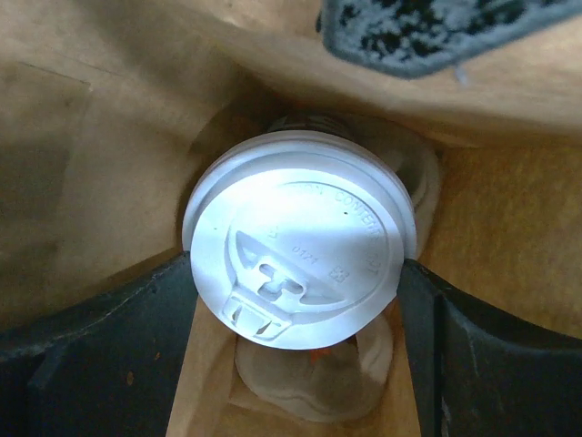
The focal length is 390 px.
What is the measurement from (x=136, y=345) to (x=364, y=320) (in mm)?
82

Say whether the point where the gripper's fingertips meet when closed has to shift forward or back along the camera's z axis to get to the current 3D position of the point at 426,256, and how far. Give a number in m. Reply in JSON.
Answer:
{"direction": "forward", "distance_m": 0.085}

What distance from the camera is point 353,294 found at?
0.144 metres

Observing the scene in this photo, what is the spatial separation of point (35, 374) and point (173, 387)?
66 millimetres

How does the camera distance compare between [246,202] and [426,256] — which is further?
[426,256]

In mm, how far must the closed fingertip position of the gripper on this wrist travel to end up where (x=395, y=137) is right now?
108

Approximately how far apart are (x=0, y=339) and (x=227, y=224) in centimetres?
7.2

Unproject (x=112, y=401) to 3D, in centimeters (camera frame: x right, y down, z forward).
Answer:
(-3.9, 4.0, 8.8)

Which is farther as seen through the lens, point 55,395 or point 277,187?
point 277,187

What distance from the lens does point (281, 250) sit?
14.0cm

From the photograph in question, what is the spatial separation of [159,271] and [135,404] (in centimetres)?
3.9

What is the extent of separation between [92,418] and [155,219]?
7.3 centimetres

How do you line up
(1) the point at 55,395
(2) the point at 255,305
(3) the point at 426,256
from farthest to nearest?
(3) the point at 426,256
(2) the point at 255,305
(1) the point at 55,395

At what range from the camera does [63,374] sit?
2.82 inches

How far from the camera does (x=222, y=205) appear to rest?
5.20 inches

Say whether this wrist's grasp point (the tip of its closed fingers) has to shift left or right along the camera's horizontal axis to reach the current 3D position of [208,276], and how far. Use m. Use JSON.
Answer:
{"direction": "left", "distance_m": 0.032}

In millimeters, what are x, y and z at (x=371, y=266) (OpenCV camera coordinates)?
(29, 17, 138)

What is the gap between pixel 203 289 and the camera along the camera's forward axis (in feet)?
0.477

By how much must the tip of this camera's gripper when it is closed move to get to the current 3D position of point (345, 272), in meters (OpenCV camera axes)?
(0.017, 0.002, -0.009)

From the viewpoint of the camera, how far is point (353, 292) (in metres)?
0.144

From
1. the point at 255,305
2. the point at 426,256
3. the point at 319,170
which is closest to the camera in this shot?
the point at 319,170

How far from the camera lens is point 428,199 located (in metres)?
0.231

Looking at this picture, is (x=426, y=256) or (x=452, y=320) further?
(x=426, y=256)

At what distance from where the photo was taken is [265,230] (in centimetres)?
13.7

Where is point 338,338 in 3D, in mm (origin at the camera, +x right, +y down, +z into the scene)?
(19, 47, 153)

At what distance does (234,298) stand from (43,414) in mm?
82

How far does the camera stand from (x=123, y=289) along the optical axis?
10.8 cm
